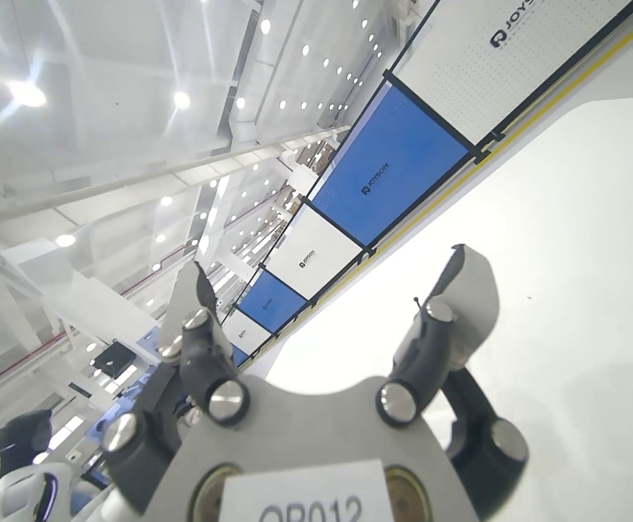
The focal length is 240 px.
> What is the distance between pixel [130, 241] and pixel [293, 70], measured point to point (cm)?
About 580 cm.
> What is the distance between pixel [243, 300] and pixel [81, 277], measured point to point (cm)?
About 346 cm.
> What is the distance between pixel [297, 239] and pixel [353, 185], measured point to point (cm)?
About 103 cm.
